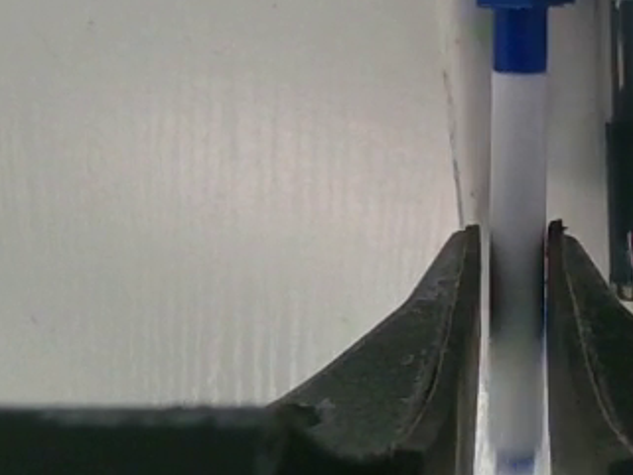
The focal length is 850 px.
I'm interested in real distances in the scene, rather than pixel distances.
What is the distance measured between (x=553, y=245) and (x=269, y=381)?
0.330 feet

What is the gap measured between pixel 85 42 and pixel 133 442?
0.519 ft

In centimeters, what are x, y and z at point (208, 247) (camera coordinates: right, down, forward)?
(-2.2, 0.2, 20.0)

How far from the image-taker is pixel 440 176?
0.546 ft

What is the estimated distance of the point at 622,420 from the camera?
7.0 centimetres

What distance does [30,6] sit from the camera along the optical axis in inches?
7.28

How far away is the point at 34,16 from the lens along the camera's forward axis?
186 millimetres

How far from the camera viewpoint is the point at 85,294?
223mm

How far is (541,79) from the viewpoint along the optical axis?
132 millimetres

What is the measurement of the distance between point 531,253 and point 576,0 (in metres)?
0.04

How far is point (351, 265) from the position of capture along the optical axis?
187mm

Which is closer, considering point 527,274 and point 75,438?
point 75,438

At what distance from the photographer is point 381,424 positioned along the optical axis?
7.3cm

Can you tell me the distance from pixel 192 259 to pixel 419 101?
0.229ft

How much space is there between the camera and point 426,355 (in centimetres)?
9.1

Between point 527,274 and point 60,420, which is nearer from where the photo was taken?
point 60,420

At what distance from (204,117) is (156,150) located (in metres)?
0.01

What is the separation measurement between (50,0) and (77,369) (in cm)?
9.8

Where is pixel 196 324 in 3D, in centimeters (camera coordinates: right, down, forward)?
(-2.6, 2.0, 21.4)

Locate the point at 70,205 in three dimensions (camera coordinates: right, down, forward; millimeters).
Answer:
(-53, -8, 210)
